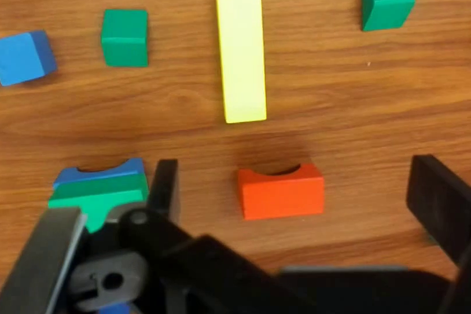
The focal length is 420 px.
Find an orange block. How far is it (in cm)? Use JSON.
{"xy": [284, 195], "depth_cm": 32.0}
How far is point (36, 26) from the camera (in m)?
0.298
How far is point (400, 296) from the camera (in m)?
0.088
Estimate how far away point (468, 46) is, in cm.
32.6
